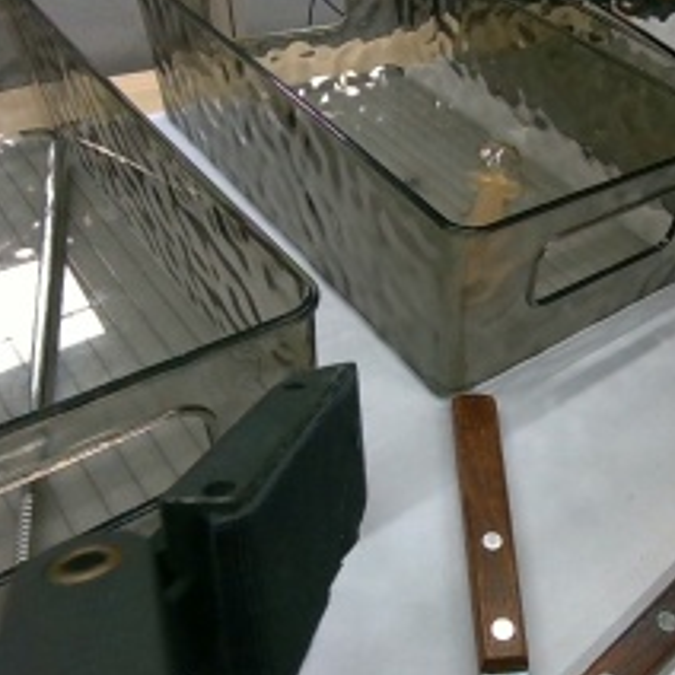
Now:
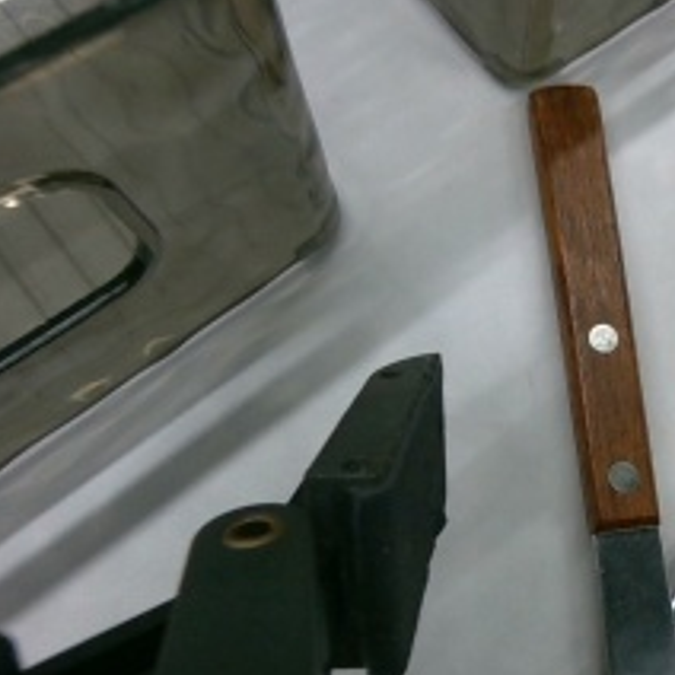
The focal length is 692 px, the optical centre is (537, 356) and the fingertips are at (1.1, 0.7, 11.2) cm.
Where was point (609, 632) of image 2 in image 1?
out of view
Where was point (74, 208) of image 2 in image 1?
[151, 458]
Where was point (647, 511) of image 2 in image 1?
[519, 652]
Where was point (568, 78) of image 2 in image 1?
[478, 391]
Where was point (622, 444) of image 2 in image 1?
[503, 607]
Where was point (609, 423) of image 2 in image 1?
[494, 594]
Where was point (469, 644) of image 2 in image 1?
out of view
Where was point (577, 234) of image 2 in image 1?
[478, 479]
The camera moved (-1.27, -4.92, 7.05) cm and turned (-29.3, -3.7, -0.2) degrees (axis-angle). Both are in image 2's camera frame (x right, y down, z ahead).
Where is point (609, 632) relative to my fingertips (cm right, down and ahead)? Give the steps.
Match in image 1: out of view, so can't triangulate
Depth by eye ≈ 12.4 cm
Right of the camera = (x - centre x) * depth / focal length = (609 - 537) * 12.4 / 692 = 1.3 cm
Down from the camera = (y - centre y) * depth / focal length = (632 - 356) * 12.4 / 692 = 4.9 cm
From the fingertips = (right, down, depth) - fingertips = (1.3, 4.9, 12.4) - (1.1, 0.7, 11.2) = (0.2, 4.2, 1.2) cm
Between the fingers? no
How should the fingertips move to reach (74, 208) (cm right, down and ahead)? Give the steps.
Match in image 1: (151, 458)
Lens distortion: small
Corrected for the turn = (151, 458) rotated by (29.3, 3.7, 0.2) degrees = (188, 93)
Disparity in y = 93 - 208 = -115 px
Pixels from centre = 93 - 356 = -263 px
Depth = (focal length * move down - pixels from centre * move ahead) / disparity = (692 * (-4.92) - (-263) * 7.05) / (-115) = (-3404.64 - (-1854.15)) / (-115) = -1550.49 / (-115) = 13.5 cm
Right of the camera = (x - centre x) * depth / focal length = (74 - 537) * 13.5 / 692 = -9.0 cm
Down from the camera = (y - centre y) * depth / focal length = (208 - 356) * 13.5 / 692 = -2.9 cm
From the fingertips = (right, down, depth) - fingertips = (-9.0, -2.9, 13.5) - (1.1, 0.7, 11.2) = (-10.1, -3.6, 2.3) cm
Between the fingers? no
